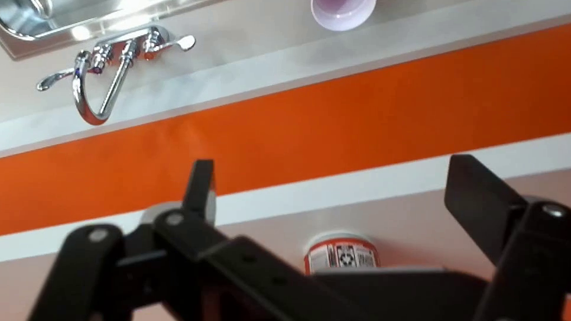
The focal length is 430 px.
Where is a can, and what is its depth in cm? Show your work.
Position in the image: (338, 249)
Edge pixels: (305, 255), (375, 247)
Size in pixels = √((375 - 305)² + (255 - 247)²) = 70 px
Physical size ≈ 5.2 cm
Depth = focal length · physical size / size in pixels = 430 · 5.2 / 70 = 31.9 cm
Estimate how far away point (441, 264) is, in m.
0.345
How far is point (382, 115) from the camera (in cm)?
64.0
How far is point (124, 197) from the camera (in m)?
0.688
